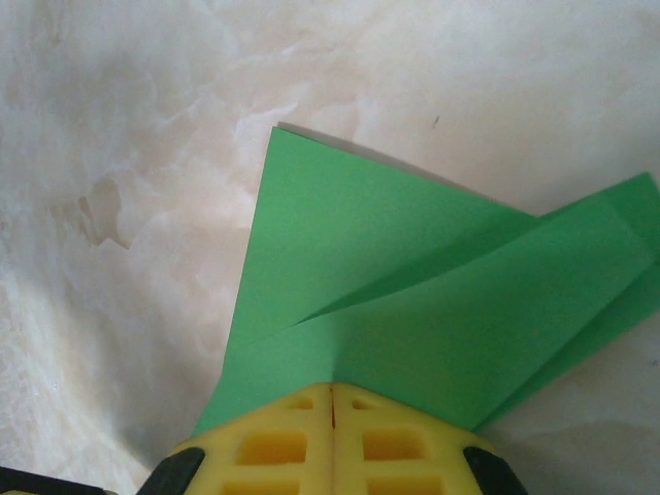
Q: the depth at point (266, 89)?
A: About 9.6 centimeters from the camera.
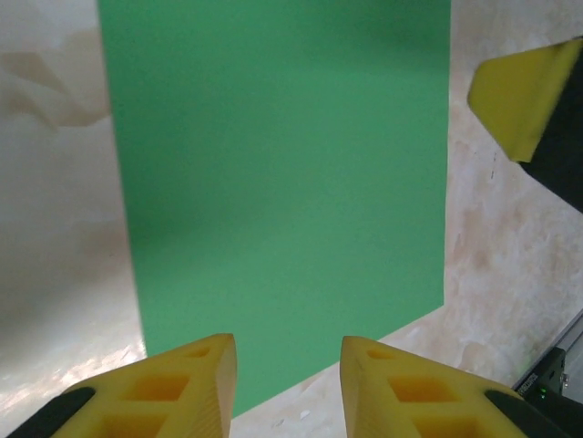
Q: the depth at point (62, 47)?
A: About 10.0 centimeters from the camera.
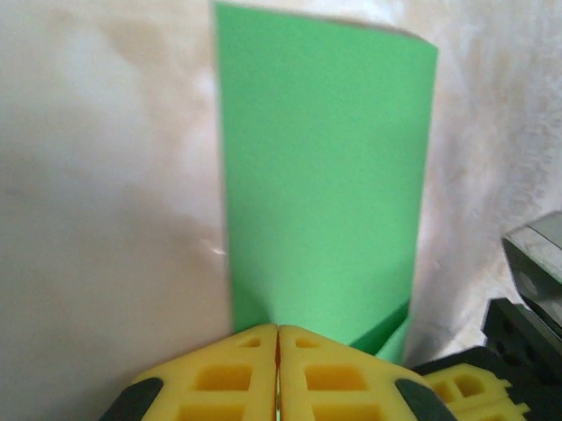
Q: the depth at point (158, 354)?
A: About 7.1 centimeters from the camera.
